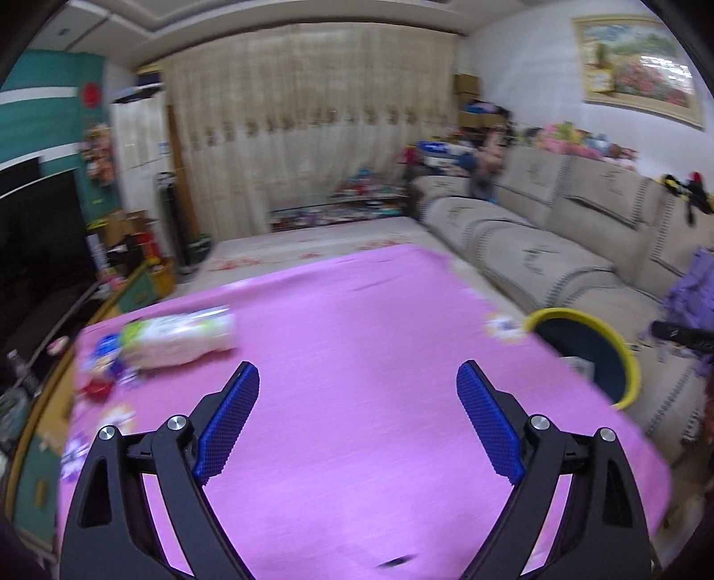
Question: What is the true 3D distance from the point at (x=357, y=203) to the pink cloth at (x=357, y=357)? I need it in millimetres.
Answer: ~2339 millimetres

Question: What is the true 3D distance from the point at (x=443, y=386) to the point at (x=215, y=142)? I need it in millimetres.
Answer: ~2782 millimetres

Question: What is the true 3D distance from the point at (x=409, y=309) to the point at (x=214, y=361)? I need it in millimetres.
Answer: ~247 millimetres

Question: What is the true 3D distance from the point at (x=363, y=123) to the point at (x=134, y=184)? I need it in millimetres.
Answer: ~2166 millimetres

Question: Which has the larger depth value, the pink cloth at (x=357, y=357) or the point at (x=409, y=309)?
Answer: the point at (x=409, y=309)

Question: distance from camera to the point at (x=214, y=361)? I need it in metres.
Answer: ~0.282 metres

